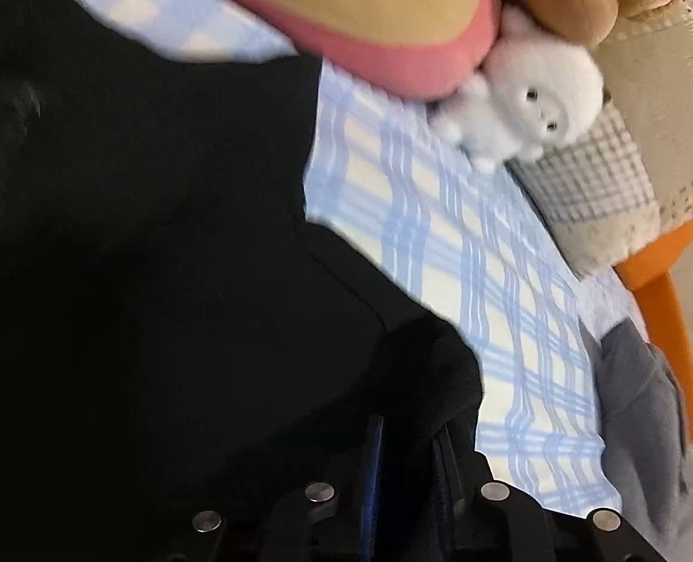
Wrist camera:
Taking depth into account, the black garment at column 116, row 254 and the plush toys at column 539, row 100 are 319 millimeters apart.
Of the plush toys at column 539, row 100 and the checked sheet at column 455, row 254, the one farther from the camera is the plush toys.
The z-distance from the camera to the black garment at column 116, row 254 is 99 millimeters.
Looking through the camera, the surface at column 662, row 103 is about 256 millimeters away.
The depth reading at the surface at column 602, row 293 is 552 millimeters.
